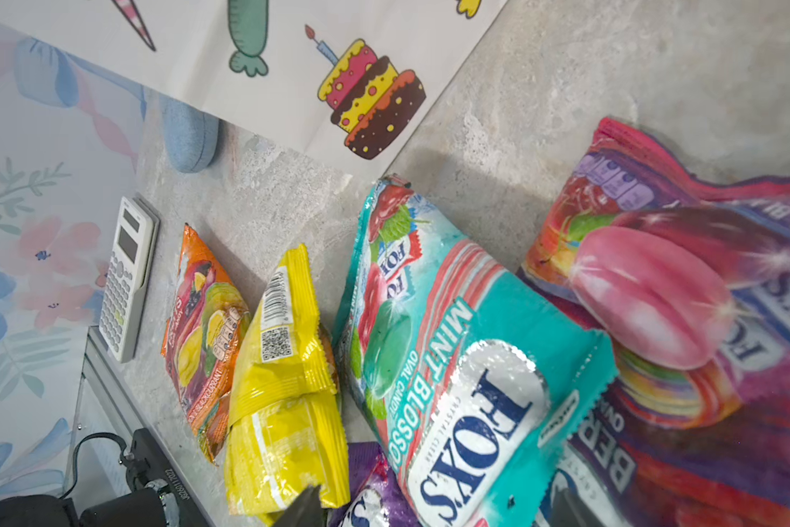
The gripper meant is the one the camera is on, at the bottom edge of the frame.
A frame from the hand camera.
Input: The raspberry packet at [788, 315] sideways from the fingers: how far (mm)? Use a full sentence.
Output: To line the gripper up with the raspberry packet at [788, 315], it needs to move 79 mm right.
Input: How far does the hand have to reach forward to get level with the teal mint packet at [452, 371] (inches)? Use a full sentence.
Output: The approach depth from the fingertips to the teal mint packet at [452, 371] is about 2.0 in.
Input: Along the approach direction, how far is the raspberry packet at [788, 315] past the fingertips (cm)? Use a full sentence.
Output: To be level with the raspberry packet at [788, 315], the gripper must still advance 1.2 cm.
